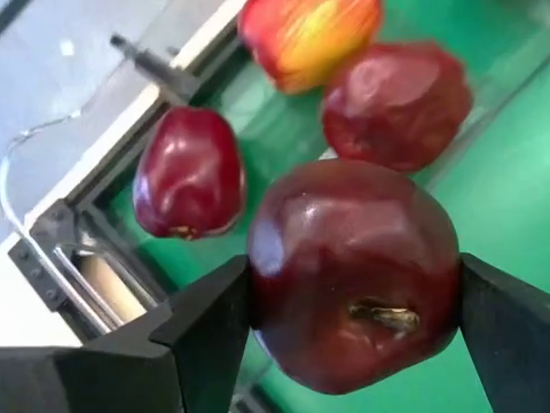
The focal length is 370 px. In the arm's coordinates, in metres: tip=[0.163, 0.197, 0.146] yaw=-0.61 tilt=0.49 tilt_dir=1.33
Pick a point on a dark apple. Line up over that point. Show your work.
Dark apple: pixel (352, 275)
Going straight down, the gripper lands at: (355, 274)
Error right in the picture ≈ 0.002 m
Error up in the picture ≈ 0.001 m
Picture right, in the arm's axes = (cos(yaw), sin(yaw)) = (cos(-0.61), sin(-0.61)) = (0.820, -0.573)
Picture up, in the arm's axes = (-sin(yaw), cos(yaw)) = (0.573, 0.820)
Move = error right * picture right + error up * picture up = 0.002 * (0.820, -0.573) + 0.001 * (0.573, 0.820) = (0.002, 0.000) m
New position = tip + move = (0.163, 0.197) + (0.002, 0.000) = (0.165, 0.197) m
Distance to move = sqrt(0.002^2 + 0.000^2) = 0.002 m
Lined up to begin with (within 0.02 m)? 0.002 < 0.02, so yes
